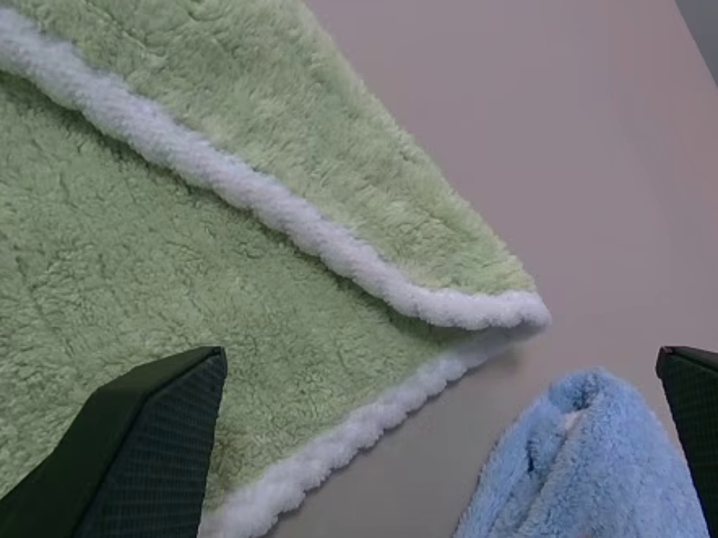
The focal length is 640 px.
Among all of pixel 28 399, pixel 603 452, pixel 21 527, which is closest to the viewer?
pixel 21 527

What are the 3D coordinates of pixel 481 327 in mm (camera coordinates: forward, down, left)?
(145, 13, -28)

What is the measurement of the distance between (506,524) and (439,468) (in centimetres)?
1.9

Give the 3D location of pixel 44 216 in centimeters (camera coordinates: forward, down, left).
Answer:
(10.0, -0.8, 4.9)

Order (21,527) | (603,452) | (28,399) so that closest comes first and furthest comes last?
1. (21,527)
2. (28,399)
3. (603,452)

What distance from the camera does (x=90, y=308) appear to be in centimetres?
10.2

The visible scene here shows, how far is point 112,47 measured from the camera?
0.103 meters

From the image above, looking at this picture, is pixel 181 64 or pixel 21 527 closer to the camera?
pixel 21 527

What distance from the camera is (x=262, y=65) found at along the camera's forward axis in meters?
0.120

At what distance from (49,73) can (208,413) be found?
0.056 meters

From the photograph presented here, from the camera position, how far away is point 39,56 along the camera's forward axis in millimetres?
97

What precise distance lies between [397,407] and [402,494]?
0.020 meters

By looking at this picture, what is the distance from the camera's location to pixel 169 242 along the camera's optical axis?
0.368ft

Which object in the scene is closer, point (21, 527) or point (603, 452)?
point (21, 527)

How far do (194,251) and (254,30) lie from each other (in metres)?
0.041

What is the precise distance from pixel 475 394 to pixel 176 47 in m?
0.104

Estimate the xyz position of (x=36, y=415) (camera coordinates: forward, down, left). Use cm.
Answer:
(9.4, 2.2, 4.8)

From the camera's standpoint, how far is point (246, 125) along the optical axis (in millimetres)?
119

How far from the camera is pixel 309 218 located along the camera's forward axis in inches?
4.92

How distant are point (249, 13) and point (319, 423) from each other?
77mm

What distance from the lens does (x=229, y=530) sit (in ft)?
0.354

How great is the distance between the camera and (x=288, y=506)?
0.380 feet

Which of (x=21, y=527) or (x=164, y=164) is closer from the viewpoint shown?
(x=21, y=527)
